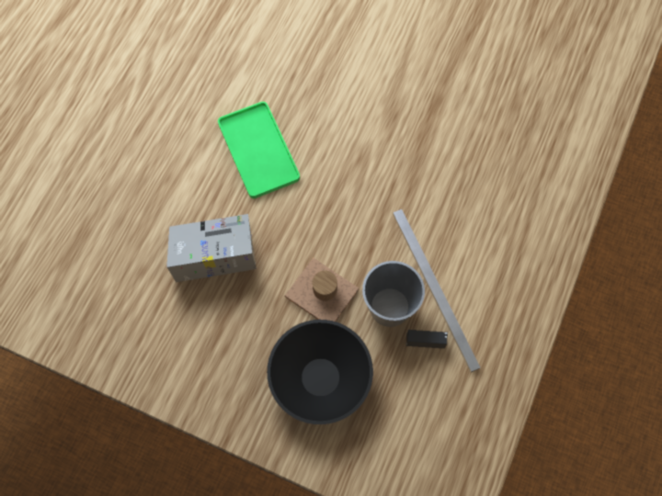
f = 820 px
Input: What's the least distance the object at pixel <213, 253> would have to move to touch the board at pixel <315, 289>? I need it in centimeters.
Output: 5.8
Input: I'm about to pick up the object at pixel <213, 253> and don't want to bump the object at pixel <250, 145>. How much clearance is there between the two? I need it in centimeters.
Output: 2.5
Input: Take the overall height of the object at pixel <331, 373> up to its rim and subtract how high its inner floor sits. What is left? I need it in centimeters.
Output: 4.3
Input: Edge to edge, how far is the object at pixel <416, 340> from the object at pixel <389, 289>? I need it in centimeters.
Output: 1.2
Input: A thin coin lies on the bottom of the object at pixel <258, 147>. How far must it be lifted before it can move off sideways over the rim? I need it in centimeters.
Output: 0.8
